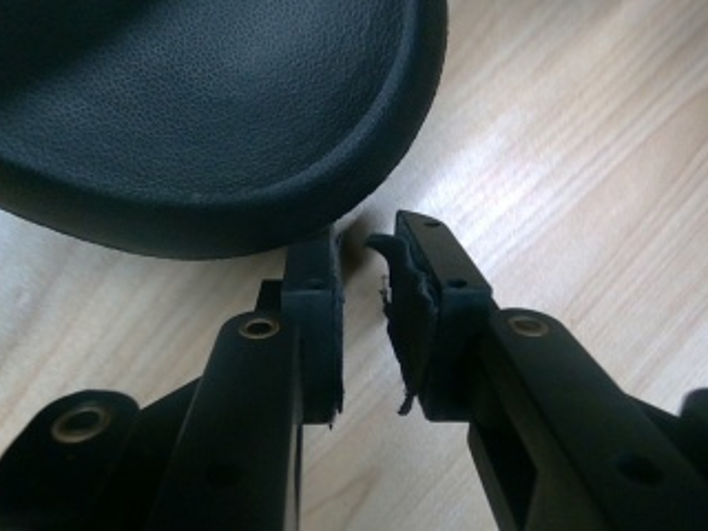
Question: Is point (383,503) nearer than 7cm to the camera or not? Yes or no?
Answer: No.

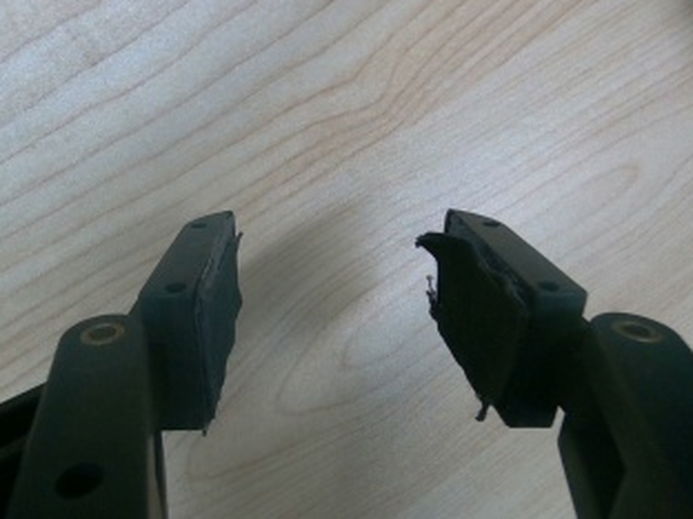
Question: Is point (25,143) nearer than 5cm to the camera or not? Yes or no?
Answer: No.

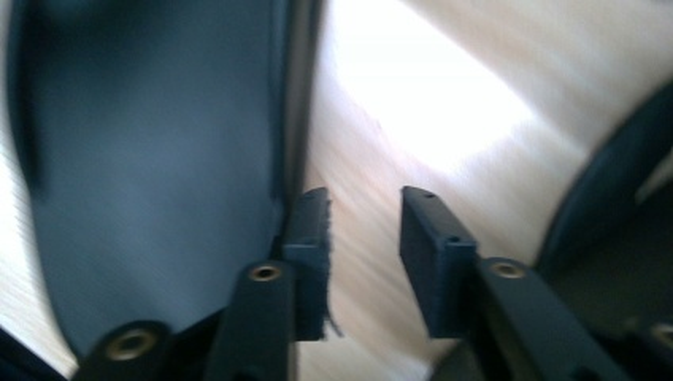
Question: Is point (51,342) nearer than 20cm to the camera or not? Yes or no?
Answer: Yes.

